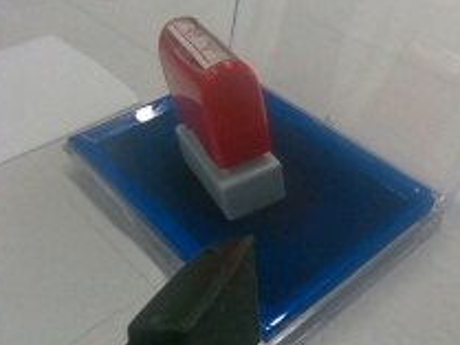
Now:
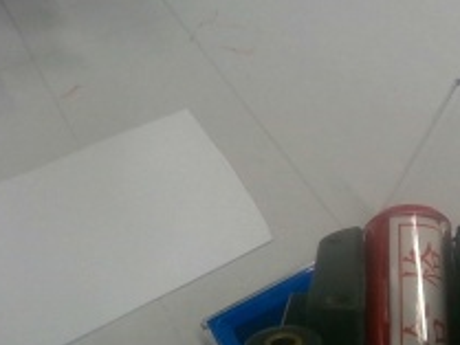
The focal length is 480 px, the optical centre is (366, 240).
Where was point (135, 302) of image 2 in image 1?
out of view
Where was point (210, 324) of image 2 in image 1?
[72, 141]
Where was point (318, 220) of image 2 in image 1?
hidden
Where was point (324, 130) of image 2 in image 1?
hidden
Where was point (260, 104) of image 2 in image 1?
[124, 24]
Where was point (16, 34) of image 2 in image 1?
out of view
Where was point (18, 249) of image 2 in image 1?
out of view
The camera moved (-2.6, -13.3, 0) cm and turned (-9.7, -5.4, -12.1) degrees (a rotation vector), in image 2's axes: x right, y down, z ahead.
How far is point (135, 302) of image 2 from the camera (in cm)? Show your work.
Same point in image 1: out of view, so can't triangulate
Estimated depth ≈ 21.5 cm
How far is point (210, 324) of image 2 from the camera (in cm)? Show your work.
Same point in image 1: (72, 141)
Lens distortion: small
Without the rotation = (72, 141) rotated by (9.7, 5.4, 12.1) degrees = (151, 3)
Parallax in y = 3 - 324 = -321 px
Pixels from centre = 3 - 240 = -237 px
Depth = (focal length × move down - pixels from centre × move ahead) / parallax = (480 × (-13.3) - (-237) × 0) / (-321) = (-6384 - 0) / (-321) = -6384 / (-321) = 19.9 cm
